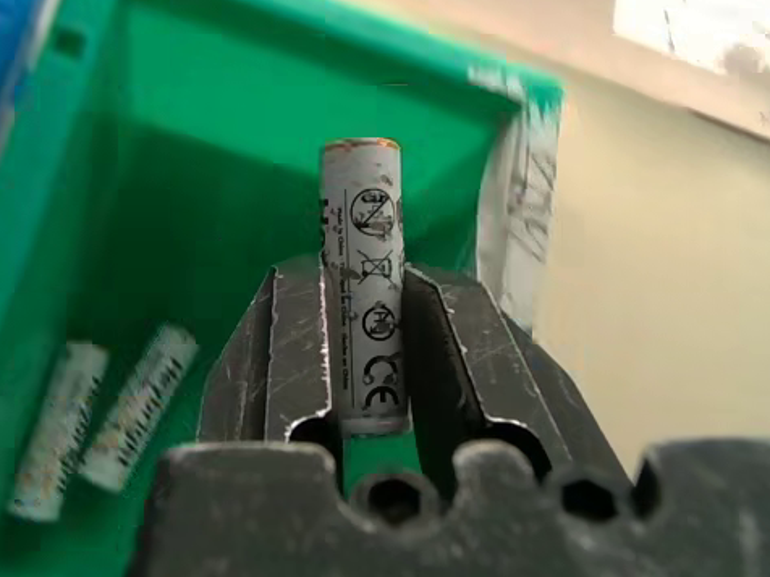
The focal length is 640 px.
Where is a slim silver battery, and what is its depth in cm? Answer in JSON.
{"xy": [363, 225], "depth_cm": 10.3}
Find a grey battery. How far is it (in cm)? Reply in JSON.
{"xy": [122, 440], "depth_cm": 19.2}
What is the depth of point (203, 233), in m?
0.213
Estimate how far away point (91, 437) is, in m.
0.193
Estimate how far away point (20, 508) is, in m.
0.177
